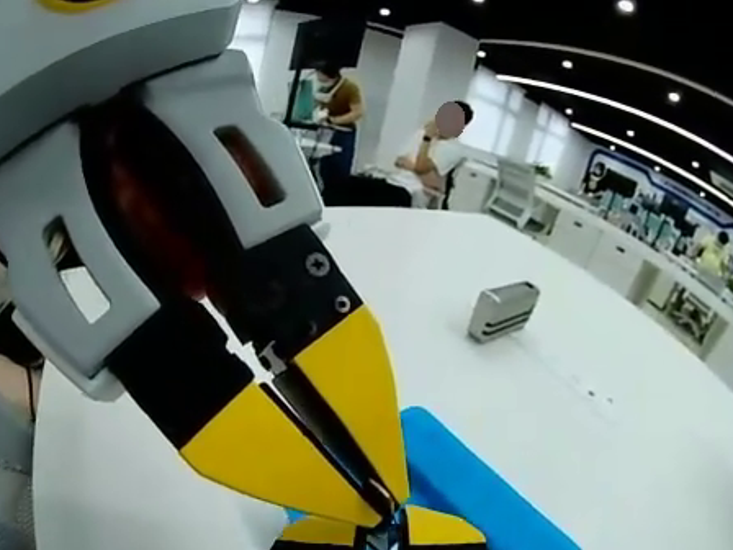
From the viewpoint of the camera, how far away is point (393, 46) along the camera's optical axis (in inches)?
151.43

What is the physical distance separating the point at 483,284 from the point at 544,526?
46.6 centimetres

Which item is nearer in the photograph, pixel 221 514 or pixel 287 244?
pixel 287 244

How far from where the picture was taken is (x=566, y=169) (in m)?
5.17

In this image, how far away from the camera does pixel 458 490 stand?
202 millimetres

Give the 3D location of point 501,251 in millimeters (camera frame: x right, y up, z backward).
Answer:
(320, 65, -787)

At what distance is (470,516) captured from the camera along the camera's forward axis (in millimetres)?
194

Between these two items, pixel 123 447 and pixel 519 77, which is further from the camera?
pixel 519 77

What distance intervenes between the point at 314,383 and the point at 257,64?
13.898 feet

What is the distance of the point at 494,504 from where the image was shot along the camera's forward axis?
0.592 ft

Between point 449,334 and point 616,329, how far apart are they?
41.4cm

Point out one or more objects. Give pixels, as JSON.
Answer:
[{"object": "tweezers", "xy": [326, 437]}]

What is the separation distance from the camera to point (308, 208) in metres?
0.08

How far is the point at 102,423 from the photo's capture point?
0.21 m

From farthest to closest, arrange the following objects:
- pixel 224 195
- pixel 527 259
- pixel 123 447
1. pixel 527 259
2. pixel 123 447
3. pixel 224 195

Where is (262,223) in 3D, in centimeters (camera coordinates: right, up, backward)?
(-2.2, 1.1, -7.1)

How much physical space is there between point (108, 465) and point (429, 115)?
12.431 feet

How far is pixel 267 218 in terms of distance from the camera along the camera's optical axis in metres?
0.07
